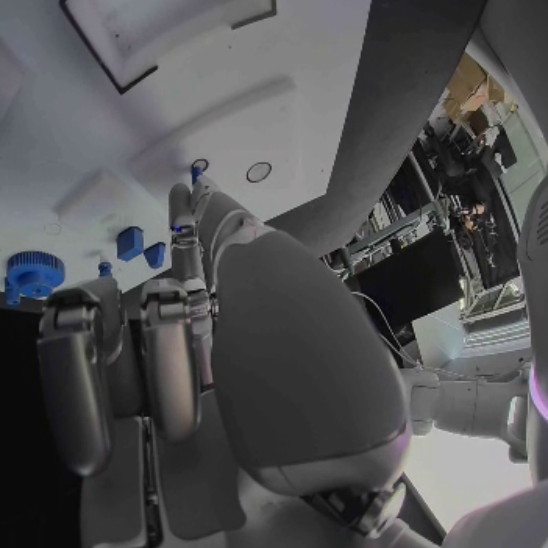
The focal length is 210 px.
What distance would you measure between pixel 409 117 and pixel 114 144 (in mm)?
282

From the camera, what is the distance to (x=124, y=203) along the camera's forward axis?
129 millimetres

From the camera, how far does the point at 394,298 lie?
1266mm

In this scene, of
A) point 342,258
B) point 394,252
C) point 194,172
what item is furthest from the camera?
point 394,252

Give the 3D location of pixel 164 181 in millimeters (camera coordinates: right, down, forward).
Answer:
(-77, -52, 130)

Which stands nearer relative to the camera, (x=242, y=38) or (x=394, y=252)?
(x=242, y=38)

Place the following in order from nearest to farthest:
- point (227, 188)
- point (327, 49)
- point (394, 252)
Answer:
point (327, 49), point (227, 188), point (394, 252)

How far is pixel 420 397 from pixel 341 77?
451 mm

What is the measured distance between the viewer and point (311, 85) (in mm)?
114

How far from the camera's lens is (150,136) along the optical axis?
0.321ft

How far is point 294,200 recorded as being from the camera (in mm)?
253

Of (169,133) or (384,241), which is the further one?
(384,241)

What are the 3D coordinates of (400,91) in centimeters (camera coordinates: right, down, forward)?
(12.1, -13.3, 14.8)

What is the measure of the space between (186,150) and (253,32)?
0.070 m

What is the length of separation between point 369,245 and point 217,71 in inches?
47.87

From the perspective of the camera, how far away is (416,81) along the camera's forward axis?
142mm

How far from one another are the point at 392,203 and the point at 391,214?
0.077 metres

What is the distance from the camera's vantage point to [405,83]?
0.461 feet

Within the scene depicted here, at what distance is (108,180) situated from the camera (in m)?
0.105

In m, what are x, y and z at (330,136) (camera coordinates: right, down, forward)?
(0.052, -0.097, 0.170)

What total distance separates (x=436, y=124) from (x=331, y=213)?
2.864 metres

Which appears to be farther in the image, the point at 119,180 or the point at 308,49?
the point at 119,180

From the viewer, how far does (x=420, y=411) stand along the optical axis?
1.091 feet
